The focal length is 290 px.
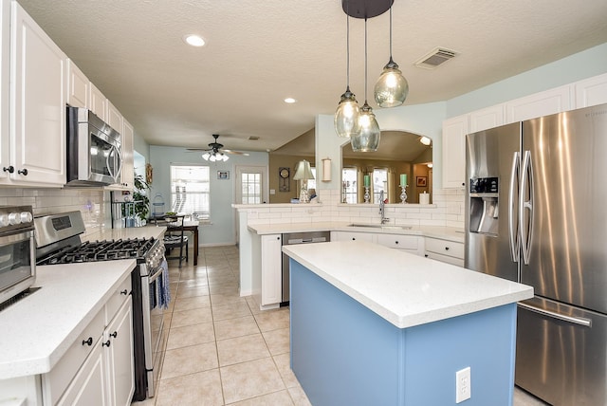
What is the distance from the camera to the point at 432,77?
113 inches

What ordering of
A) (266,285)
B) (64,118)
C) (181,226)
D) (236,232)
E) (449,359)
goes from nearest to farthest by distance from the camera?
(449,359) → (64,118) → (266,285) → (181,226) → (236,232)

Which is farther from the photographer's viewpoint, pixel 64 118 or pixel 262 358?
pixel 262 358

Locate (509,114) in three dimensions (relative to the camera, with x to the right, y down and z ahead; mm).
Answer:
(1766, -759, 2490)

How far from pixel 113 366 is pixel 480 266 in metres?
2.40

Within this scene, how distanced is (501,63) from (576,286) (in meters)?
1.95

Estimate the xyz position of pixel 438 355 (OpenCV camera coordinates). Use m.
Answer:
(0.49, 0.56, 1.06)

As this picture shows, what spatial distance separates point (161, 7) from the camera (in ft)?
5.89

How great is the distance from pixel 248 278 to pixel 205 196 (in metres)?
4.07

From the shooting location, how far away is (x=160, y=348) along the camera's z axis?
7.93 ft

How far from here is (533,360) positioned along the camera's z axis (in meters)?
1.83

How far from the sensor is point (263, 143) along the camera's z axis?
656 cm

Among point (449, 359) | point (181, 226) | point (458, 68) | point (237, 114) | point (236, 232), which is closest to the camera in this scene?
point (449, 359)

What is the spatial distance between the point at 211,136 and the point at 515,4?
5060mm

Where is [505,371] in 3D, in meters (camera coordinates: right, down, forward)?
(0.84, 0.70, 1.21)

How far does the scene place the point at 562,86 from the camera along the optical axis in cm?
212

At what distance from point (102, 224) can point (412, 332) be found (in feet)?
11.1

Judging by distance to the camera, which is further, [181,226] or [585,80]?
[181,226]

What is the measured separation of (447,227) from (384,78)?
259 centimetres

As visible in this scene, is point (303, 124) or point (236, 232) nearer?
point (303, 124)

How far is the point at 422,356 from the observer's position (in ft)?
3.41

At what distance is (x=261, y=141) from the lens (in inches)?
249

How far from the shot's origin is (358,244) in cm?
218
